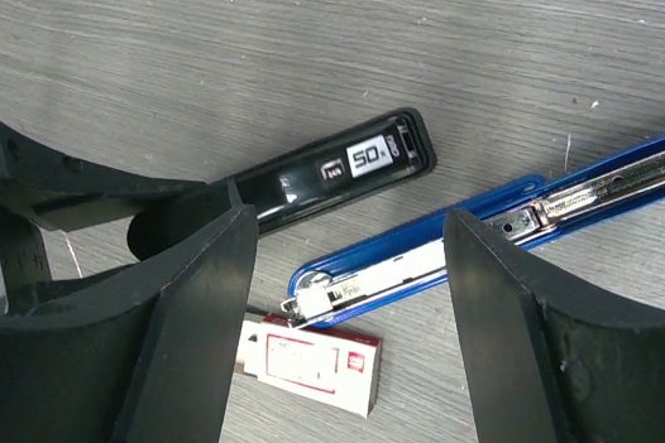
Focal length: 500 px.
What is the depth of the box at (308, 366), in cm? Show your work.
True span ≈ 4.1 cm
Opposite edges: (301, 396), (317, 328)
Span in pixels = √((317 - 301)² + (396 - 328)²) = 70 px
Depth = focal length × true span / span in pixels = 500 × 4.1 / 70 = 29.3 cm
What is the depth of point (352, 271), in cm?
24.8
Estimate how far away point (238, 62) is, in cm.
29.6
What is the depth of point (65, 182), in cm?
18.4
